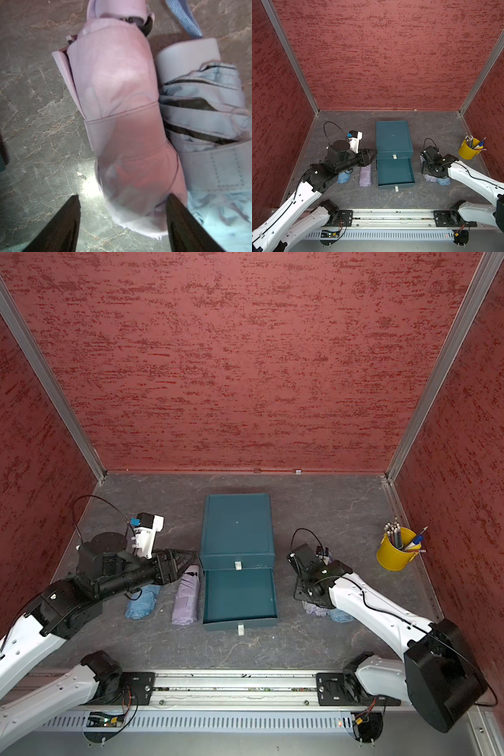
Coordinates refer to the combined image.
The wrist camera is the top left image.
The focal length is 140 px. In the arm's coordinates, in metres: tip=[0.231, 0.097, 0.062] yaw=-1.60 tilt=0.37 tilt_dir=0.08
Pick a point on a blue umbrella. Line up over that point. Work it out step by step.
Blue umbrella: pixel (216, 131)
Spot straight below the gripper: (121, 204)
Offset right in the picture ≈ 0.065 m
Offset up in the picture ≈ 0.046 m
Picture right, in the arm's axes = (cos(yaw), sin(yaw)) = (cos(-1.60), sin(-1.60)) = (-0.029, -1.000)
Picture up, in the arm's axes = (-sin(yaw), cos(yaw)) = (1.000, -0.029)
Move = offset right × picture right + offset up × picture up = 0.065 × (-0.029, -1.000) + 0.046 × (1.000, -0.029) = (0.044, -0.066) m
Target = tip + move = (0.231, 0.097) + (0.044, -0.066) = (0.275, 0.031) m
Length of the move = √(0.044² + (-0.066)²) = 0.079 m
Already lined up (within 0.02 m)? 0.079 ≥ 0.02, so no
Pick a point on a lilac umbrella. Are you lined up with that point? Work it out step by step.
Lilac umbrella: pixel (118, 109)
Spot straight below the gripper: (121, 204)
Offset right in the picture ≈ -0.003 m
Offset up in the picture ≈ 0.059 m
Picture right, in the arm's axes = (cos(yaw), sin(yaw)) = (cos(-1.60), sin(-1.60)) = (-0.029, -1.000)
Picture up, in the arm's axes = (-sin(yaw), cos(yaw)) = (1.000, -0.029)
Move = offset right × picture right + offset up × picture up = -0.003 × (-0.029, -1.000) + 0.059 × (1.000, -0.029) = (0.059, 0.001) m
Target = tip + move = (0.231, 0.097) + (0.059, 0.001) = (0.290, 0.098) m
Length of the move = √(0.059² + 0.001²) = 0.059 m
Lined up (within 0.02 m)? 0.059 ≥ 0.02, so no
